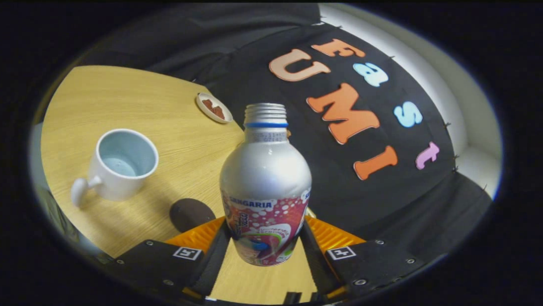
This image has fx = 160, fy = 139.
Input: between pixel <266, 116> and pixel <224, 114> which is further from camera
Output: Pixel <224, 114>.
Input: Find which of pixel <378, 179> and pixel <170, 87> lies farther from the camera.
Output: Pixel <378, 179>.
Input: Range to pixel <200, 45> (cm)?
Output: 58.6 cm.
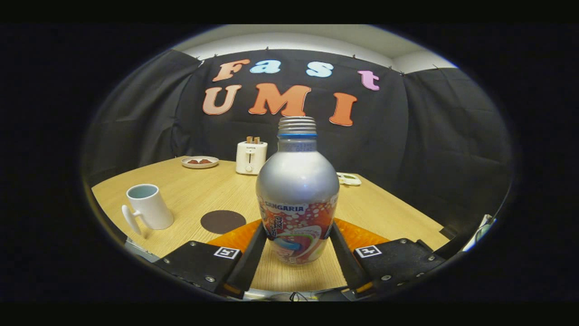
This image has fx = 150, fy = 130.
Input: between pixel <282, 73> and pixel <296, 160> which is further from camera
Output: Pixel <282, 73>.
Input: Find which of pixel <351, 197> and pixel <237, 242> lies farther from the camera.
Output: Pixel <351, 197>.
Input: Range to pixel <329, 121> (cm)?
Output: 86.1 cm.
